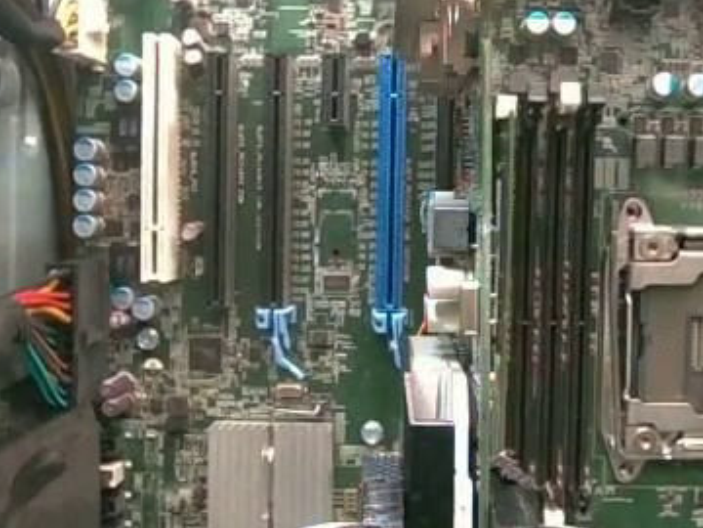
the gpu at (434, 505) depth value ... 12.0 cm
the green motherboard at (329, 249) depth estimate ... 28.1 cm
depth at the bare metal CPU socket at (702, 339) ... 27.1 cm
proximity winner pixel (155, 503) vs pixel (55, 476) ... pixel (55, 476)
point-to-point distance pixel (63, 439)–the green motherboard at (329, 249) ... 10.6 cm
